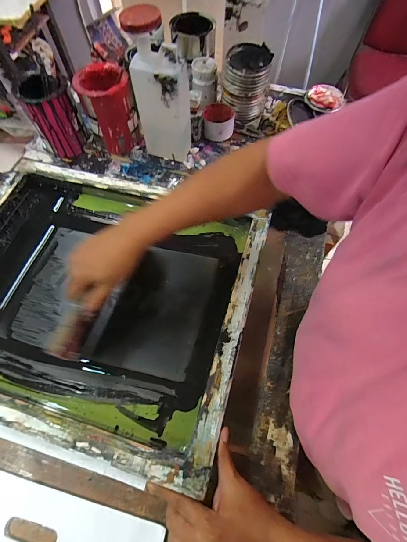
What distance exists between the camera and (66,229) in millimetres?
567

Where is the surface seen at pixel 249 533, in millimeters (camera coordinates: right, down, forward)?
(54, 310, 325)

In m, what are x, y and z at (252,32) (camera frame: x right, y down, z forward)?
(0.121, -0.586, 0.654)

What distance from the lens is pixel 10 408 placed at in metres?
0.392

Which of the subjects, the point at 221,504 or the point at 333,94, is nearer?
the point at 221,504

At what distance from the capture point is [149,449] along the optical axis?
363 millimetres

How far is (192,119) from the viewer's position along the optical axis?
604mm

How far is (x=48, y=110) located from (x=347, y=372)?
69.4 centimetres

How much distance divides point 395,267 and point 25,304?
562 mm

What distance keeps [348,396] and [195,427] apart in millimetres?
205

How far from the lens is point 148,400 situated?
423 millimetres

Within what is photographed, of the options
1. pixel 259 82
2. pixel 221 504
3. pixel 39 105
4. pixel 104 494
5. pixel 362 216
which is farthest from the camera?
pixel 259 82

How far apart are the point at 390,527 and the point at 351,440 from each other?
0.195ft

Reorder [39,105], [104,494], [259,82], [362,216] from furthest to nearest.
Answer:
[259,82]
[39,105]
[104,494]
[362,216]

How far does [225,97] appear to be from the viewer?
653mm

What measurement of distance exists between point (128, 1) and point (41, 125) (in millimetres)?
1888

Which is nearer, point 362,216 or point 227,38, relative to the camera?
point 362,216

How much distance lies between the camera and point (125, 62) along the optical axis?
578mm

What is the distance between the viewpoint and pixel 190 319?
0.473 metres

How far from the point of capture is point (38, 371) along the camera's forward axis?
0.446 m

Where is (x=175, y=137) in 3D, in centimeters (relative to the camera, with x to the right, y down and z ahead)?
(-6.1, -29.3, 59.2)

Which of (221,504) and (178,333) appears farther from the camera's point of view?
(178,333)

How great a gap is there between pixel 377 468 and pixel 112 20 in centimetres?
87.8
